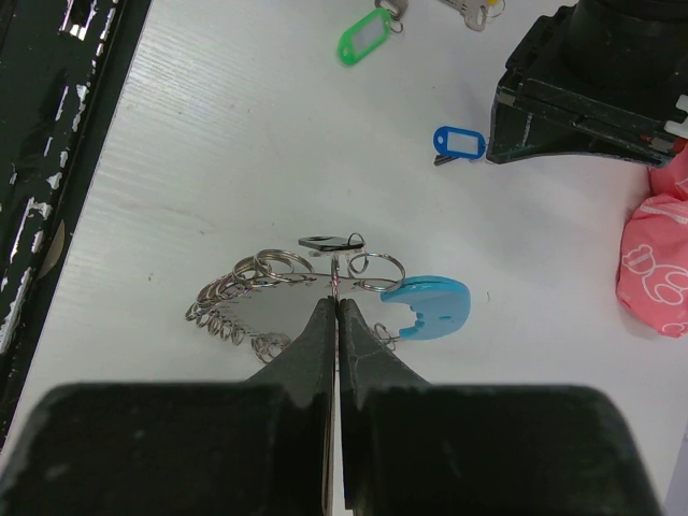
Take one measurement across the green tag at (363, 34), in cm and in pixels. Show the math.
Physical span ≈ 2.1 cm
Endpoints: (355, 23), (375, 49)
Span in the image = √((375 - 355)² + (49 - 23)²) = 33 px
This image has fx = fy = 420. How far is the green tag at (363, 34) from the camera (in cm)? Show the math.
Depth = focal length × physical span / span in the image = 420 × 2.1 / 33 = 26.7 cm
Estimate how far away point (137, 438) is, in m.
0.031
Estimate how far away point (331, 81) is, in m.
0.280
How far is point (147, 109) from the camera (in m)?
0.236
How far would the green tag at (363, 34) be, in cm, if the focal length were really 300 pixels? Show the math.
Depth = focal length × physical span / span in the image = 300 × 2.1 / 33 = 19.1 cm
